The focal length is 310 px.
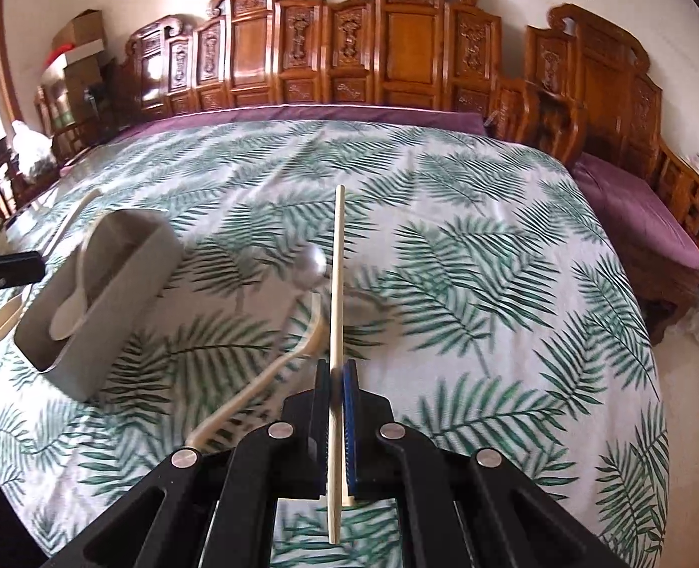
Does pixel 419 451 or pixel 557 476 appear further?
pixel 557 476

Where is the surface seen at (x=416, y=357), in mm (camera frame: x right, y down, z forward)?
(50, 54, 222)

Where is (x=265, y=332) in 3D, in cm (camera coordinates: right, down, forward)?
(-6.8, 3.8, 23.9)

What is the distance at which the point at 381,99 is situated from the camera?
1079 millimetres

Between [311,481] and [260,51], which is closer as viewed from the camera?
[311,481]

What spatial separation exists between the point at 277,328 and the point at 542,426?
8.70 inches

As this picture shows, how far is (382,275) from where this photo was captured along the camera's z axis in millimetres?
280

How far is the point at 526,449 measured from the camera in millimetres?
166

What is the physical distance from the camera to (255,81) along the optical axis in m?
1.149

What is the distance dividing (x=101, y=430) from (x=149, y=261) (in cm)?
16.2

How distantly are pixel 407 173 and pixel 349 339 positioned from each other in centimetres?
28.5

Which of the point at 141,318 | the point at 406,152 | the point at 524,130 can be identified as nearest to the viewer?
the point at 141,318

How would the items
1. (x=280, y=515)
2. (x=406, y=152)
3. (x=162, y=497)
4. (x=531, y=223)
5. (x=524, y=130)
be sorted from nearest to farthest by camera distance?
(x=162, y=497) → (x=280, y=515) → (x=531, y=223) → (x=406, y=152) → (x=524, y=130)

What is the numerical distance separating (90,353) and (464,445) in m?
0.295

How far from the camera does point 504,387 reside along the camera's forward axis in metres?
0.200

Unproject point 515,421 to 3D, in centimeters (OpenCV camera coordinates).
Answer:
(11.9, 9.6, 18.1)

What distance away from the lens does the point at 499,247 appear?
0.998 feet

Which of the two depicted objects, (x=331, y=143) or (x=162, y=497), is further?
(x=331, y=143)

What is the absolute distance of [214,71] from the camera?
1146 millimetres

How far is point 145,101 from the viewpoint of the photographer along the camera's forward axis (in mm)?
1305

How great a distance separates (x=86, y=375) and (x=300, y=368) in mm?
187

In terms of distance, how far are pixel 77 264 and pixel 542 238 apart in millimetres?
546

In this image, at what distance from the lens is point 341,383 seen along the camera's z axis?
0.124 m
